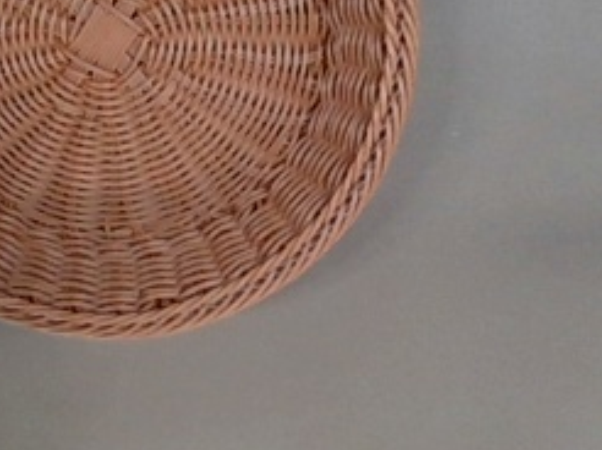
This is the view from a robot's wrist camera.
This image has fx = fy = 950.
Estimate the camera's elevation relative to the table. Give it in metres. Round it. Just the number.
0.50
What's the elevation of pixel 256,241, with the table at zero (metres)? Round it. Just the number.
0.04
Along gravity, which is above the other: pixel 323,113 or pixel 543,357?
pixel 323,113
